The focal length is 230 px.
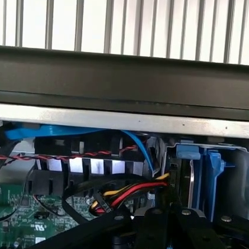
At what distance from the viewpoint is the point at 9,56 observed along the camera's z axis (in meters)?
0.156

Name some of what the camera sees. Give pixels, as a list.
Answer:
- disk (196,180)

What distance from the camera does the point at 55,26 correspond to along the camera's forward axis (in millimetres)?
332

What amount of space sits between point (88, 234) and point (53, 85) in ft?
0.315

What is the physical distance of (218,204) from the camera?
0.210m

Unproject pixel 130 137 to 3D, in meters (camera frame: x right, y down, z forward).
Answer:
(0.005, 0.011, 0.204)

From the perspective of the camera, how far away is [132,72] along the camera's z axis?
14.8cm

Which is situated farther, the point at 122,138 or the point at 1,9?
the point at 1,9

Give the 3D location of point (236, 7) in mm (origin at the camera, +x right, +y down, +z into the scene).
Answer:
(154, -162, 308)

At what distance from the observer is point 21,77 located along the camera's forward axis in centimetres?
15.4

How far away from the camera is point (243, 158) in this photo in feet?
0.610

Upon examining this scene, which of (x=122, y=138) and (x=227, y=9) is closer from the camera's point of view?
(x=122, y=138)

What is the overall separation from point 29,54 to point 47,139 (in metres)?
0.094

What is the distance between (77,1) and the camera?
12.96 inches

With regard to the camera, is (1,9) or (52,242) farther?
(1,9)

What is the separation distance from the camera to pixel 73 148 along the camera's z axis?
0.218m

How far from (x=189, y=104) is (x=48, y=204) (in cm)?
25.6

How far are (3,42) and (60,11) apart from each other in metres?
0.089
